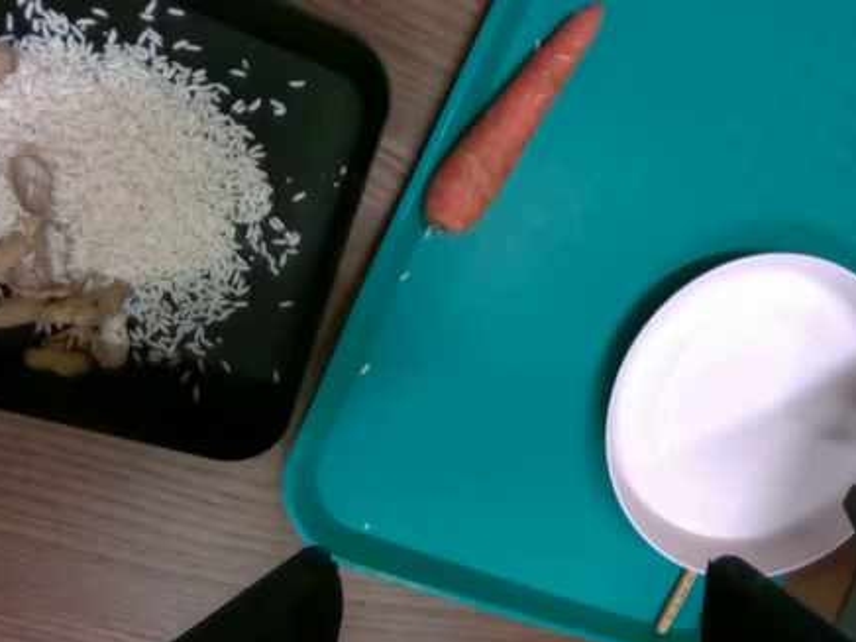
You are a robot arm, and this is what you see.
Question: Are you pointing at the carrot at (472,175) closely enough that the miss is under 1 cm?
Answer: No.

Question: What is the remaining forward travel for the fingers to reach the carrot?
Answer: 22.1 cm.

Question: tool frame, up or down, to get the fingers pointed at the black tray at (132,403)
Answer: Down.

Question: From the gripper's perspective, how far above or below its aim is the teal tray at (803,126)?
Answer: Up by 3.2 cm.

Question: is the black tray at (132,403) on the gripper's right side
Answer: No.

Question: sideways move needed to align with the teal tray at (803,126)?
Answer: Right by 15.3 cm.

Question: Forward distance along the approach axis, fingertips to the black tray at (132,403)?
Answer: 17.9 cm.

